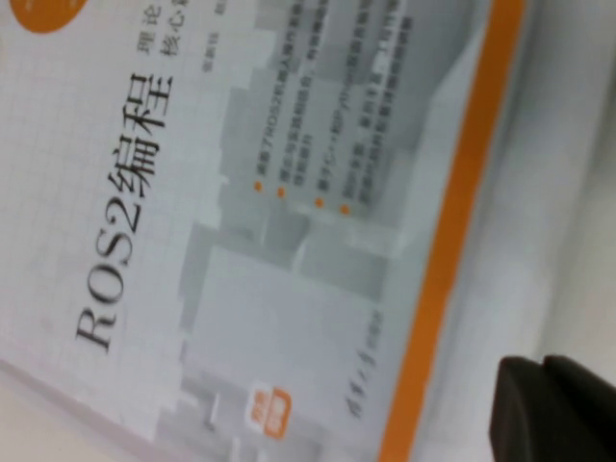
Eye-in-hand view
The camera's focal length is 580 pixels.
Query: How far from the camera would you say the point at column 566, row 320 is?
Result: It's roughly 200 millimetres from the lens.
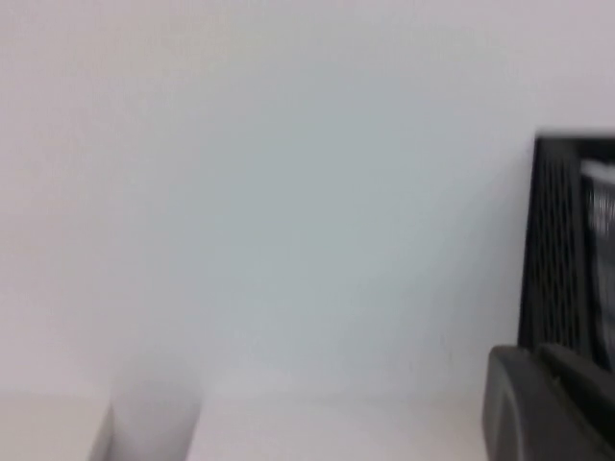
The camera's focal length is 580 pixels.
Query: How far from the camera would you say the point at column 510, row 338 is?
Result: It's roughly 606 millimetres from the lens.
